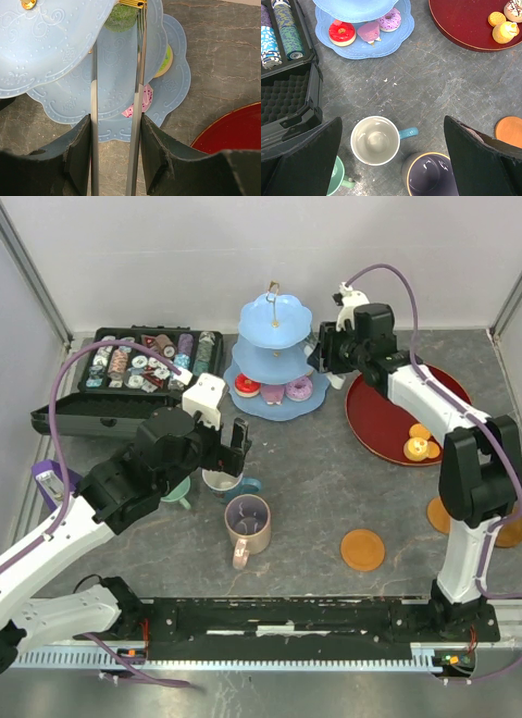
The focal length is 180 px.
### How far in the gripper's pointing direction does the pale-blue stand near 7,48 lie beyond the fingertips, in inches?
1.3 inches

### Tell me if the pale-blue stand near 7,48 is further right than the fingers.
no

